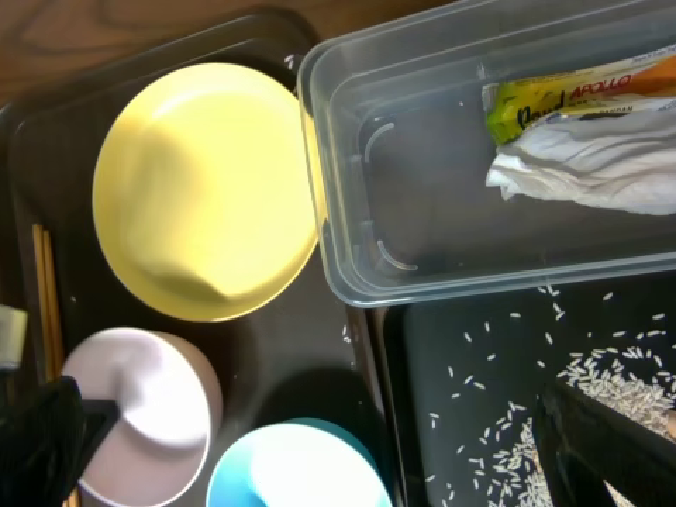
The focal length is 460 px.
### Estimate the camera's range to point (561, 275).
231 millimetres

### Estimate the camera's range to point (413, 127).
309 millimetres

### Estimate the camera's range to point (269, 199).
331 millimetres

